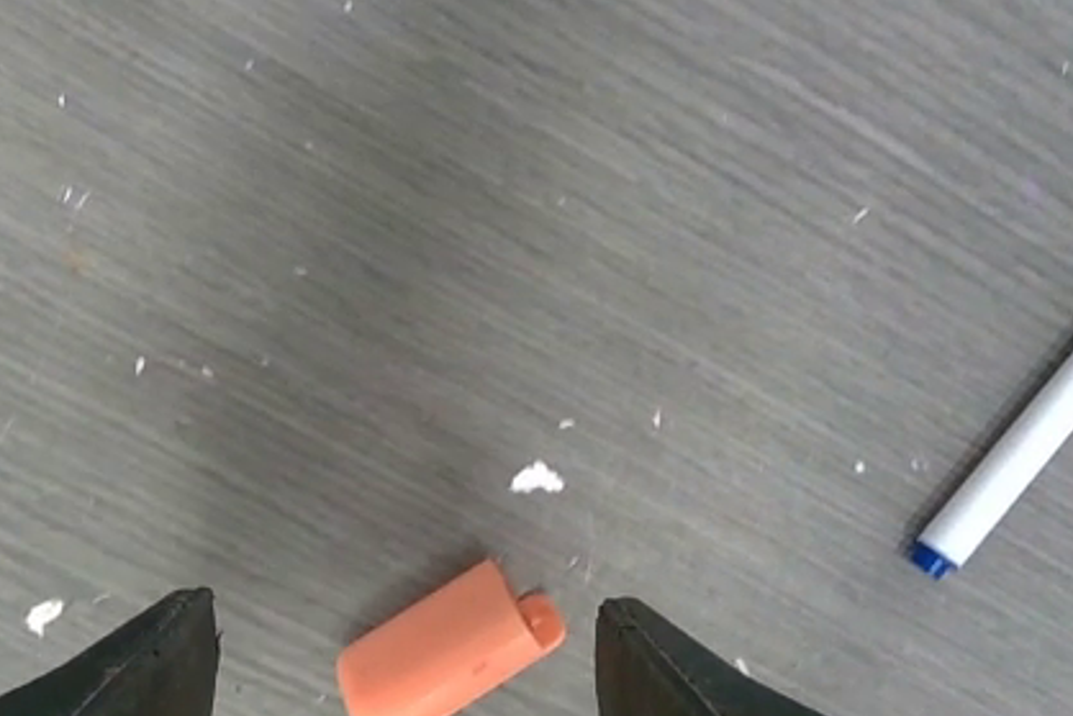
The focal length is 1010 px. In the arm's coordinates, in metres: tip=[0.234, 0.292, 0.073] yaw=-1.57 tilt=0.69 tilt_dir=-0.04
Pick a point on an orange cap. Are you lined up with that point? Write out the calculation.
Orange cap: at (473, 635)
Where the gripper would land if lowered straight down: (396, 525)
Offset right in the image ≈ 0.016 m
Offset up in the image ≈ -0.020 m
Image right, in the arm's axes = (cos(yaw), sin(yaw)) = (cos(-1.57), sin(-1.57)) = (0.001, -1.000)
Image up, in the arm's axes = (-sin(yaw), cos(yaw)) = (1.000, 0.001)
Move = offset right × image right + offset up × image up = 0.016 × (0.001, -1.000) + (-0.020) × (1.000, 0.001) = (-0.020, -0.016) m
New position = tip + move = (0.234, 0.292) + (-0.020, -0.016) = (0.214, 0.276) m
Length of the move = √((-0.020)² + (-0.016)²) = 0.026 m
Lined up (within 0.02 m)? 0.026 ≥ 0.02, so no
